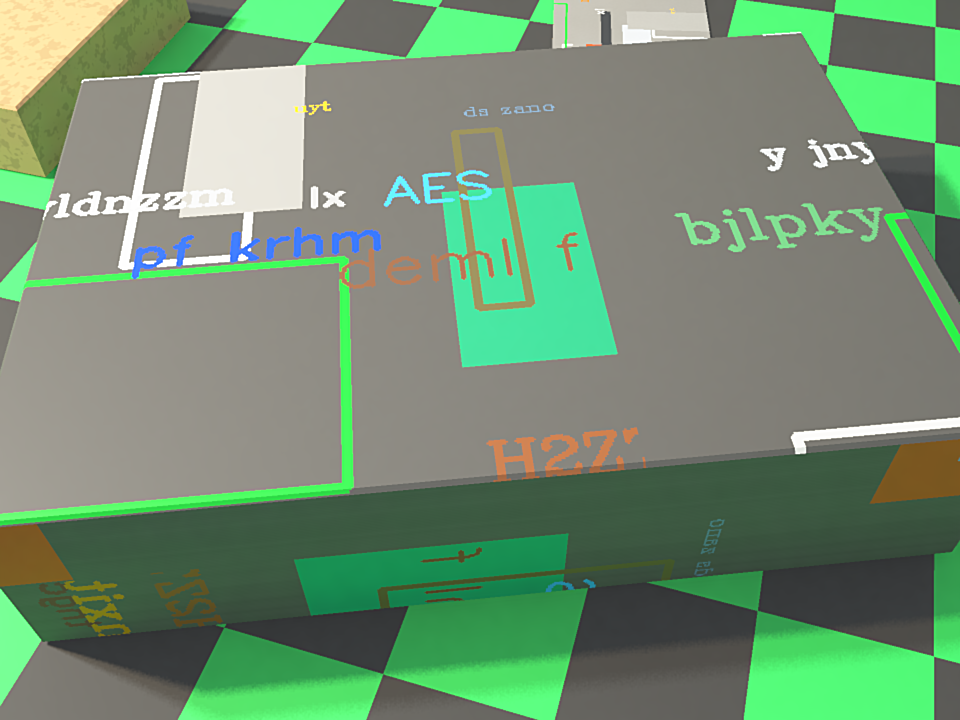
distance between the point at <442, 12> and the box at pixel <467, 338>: 0.20 m
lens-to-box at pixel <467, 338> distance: 0.19 m
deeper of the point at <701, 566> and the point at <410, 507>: the point at <701, 566>
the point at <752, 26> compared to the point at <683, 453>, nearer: the point at <683, 453>
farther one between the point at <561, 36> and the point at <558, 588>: the point at <561, 36>
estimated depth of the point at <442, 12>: 0.35 m
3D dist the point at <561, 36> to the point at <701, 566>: 0.21 m
